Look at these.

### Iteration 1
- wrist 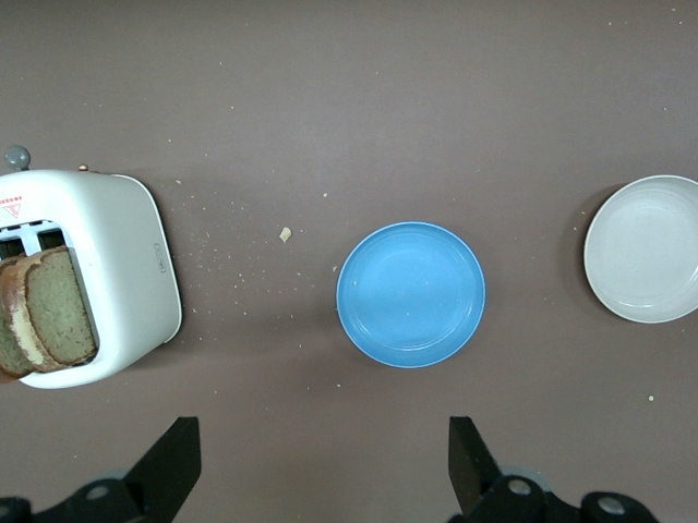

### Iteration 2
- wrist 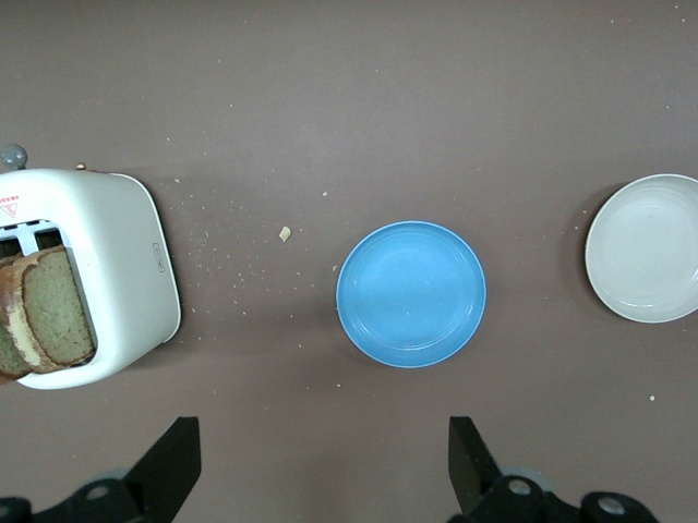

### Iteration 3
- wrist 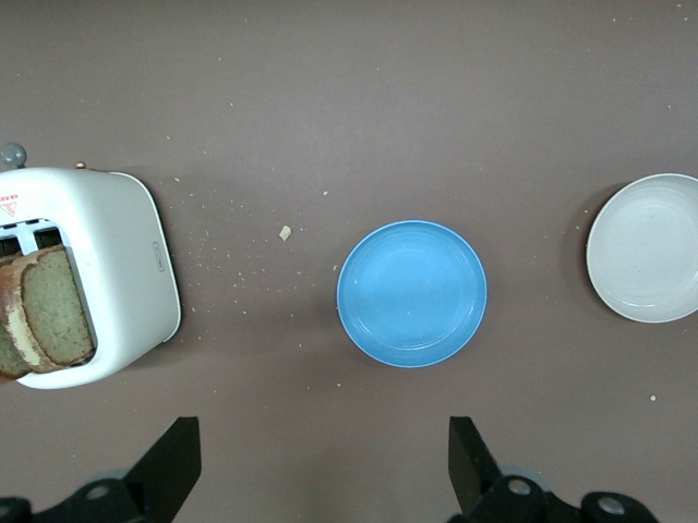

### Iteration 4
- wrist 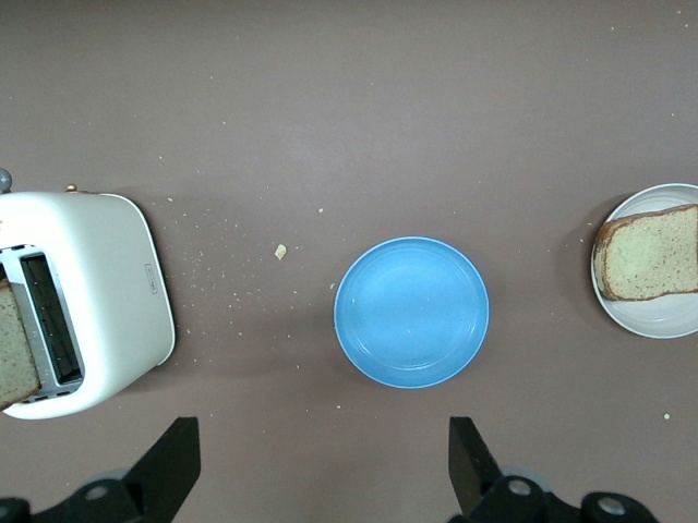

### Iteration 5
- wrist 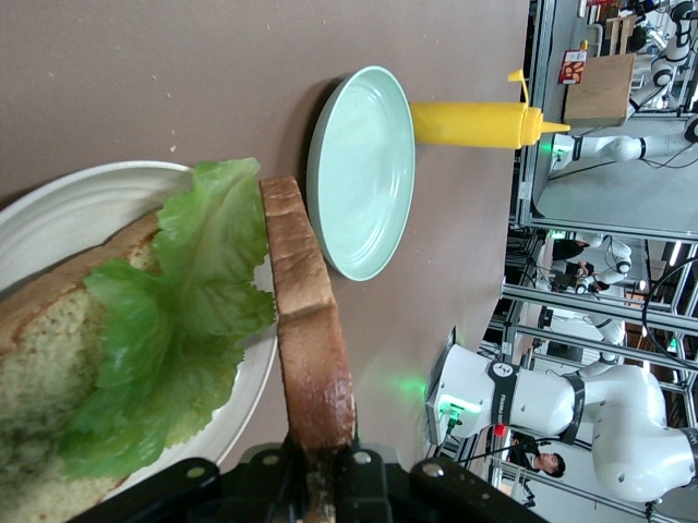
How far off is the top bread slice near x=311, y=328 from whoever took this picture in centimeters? 12.6
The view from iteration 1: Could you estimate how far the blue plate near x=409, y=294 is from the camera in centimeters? 57.8
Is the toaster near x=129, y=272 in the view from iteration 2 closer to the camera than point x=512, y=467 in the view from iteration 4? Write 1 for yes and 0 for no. 1
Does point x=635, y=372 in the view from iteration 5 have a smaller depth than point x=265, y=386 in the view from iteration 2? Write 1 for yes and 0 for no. 0
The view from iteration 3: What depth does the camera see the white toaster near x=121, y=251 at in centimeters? 44.4
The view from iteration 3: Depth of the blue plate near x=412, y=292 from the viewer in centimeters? 57.4
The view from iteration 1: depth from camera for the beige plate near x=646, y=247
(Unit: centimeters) 56.3
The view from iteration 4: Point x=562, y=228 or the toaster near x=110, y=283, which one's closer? toaster near x=110, y=283
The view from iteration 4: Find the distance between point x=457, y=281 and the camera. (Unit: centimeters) 54.8
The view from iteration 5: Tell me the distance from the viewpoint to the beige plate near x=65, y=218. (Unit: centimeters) 18.9
